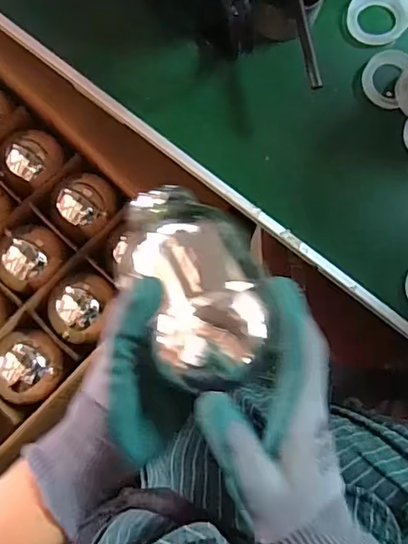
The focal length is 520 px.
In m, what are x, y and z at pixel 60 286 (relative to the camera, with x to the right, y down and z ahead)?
(-0.204, 0.019, 0.747)

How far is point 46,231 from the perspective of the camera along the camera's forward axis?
0.753 m

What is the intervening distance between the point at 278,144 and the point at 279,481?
0.329 meters

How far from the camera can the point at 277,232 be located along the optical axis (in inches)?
20.36

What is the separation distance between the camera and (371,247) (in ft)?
1.740

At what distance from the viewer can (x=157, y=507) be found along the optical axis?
421 millimetres

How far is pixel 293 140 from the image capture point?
529mm

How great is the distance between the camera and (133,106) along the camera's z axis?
0.551 m

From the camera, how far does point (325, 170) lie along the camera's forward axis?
53.0 centimetres

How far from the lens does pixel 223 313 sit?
1.155 feet

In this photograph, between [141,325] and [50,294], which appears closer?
[141,325]

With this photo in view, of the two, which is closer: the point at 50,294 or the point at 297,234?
the point at 297,234

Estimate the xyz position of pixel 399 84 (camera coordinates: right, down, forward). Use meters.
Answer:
(0.196, -0.189, 0.518)

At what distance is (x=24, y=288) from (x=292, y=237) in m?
0.420

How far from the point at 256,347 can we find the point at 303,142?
0.853 ft

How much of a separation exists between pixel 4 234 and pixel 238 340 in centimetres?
50.7

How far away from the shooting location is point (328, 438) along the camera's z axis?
1.163ft

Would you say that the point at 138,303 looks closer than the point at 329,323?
Yes

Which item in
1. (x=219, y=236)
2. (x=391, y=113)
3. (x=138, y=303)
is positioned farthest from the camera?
(x=391, y=113)

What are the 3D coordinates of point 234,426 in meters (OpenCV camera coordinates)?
(0.017, 0.086, 0.305)

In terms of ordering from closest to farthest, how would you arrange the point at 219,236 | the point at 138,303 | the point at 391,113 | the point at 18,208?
the point at 138,303
the point at 219,236
the point at 391,113
the point at 18,208

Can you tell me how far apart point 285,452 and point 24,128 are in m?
0.643

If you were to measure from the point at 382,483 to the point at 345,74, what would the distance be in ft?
1.242
